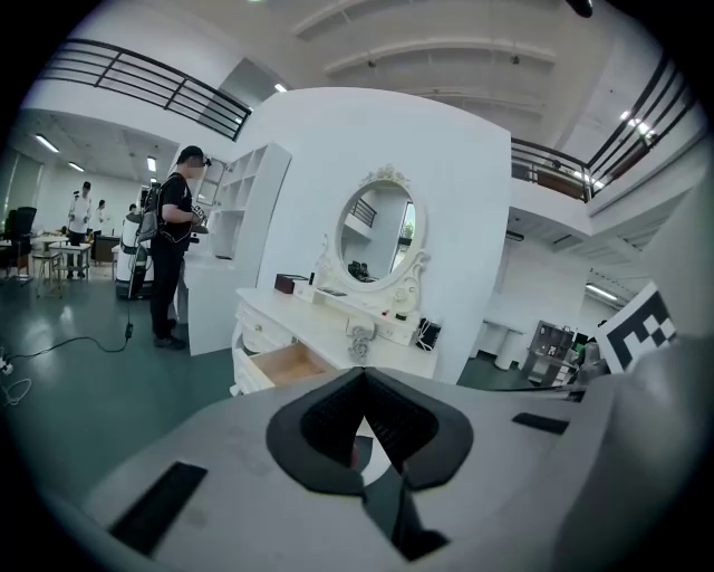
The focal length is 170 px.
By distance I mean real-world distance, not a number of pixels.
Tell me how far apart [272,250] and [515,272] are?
3.868 m

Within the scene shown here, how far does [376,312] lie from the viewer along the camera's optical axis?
748 mm

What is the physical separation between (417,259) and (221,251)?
1943 mm

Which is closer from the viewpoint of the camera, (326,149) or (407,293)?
(407,293)

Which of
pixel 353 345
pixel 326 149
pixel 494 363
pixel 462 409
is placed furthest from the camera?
pixel 494 363

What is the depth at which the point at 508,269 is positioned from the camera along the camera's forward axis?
2.580 meters

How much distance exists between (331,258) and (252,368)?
72.6cm

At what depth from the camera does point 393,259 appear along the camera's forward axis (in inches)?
33.87

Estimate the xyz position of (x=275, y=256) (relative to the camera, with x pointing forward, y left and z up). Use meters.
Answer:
(1.311, 0.708, 0.253)

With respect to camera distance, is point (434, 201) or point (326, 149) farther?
point (326, 149)

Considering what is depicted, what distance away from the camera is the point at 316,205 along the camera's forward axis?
111.6 cm

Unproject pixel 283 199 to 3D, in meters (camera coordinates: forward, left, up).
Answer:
(1.297, 0.658, 0.756)

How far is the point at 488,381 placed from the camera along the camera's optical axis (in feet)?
6.472

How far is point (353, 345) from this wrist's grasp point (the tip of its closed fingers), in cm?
39.0

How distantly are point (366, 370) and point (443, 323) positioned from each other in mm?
764

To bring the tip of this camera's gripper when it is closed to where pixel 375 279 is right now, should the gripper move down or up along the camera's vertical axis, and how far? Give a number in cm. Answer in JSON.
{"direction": "up", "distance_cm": 9.0}

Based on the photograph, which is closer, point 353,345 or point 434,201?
point 353,345

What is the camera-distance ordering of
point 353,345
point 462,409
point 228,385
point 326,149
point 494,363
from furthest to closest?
point 494,363 → point 326,149 → point 228,385 → point 353,345 → point 462,409

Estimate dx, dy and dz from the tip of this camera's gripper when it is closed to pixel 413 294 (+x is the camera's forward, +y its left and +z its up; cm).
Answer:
(65.7, -24.1, 1.7)

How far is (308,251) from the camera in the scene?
44.64 inches

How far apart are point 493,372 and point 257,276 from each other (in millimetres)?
3667

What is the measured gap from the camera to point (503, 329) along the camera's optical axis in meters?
2.539

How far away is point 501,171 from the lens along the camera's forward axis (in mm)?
598

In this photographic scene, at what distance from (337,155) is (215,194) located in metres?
1.582

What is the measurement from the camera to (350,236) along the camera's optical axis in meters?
0.983

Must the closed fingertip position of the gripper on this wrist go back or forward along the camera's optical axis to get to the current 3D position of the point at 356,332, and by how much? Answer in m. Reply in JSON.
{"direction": "forward", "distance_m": 0.489}

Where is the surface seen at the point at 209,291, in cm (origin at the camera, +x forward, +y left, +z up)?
(105.2, 116.5, -3.4)
